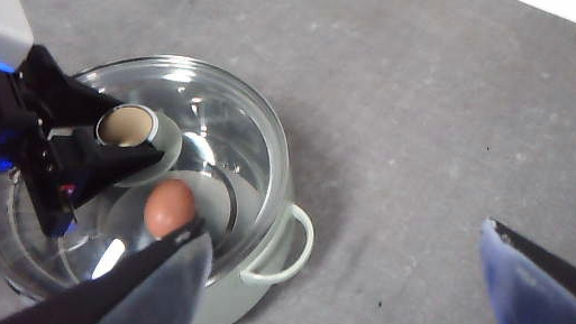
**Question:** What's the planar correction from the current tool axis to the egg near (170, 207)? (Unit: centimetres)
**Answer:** Left 15.6 cm, down 15.3 cm

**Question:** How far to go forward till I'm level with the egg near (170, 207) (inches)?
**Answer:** 11.0 in

